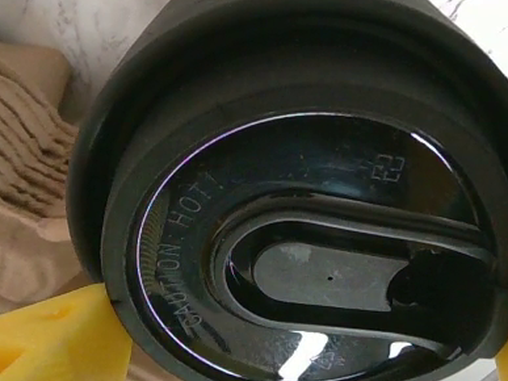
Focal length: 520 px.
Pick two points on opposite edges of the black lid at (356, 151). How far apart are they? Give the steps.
Real size ≈ 7.9 cm
Edge pixels: (158, 365), (465, 35)
Apparent size = √((465 - 158)² + (365 - 35)²) = 451 px
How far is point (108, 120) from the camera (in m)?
0.084
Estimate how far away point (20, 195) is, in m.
0.164
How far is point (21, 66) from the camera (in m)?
0.194
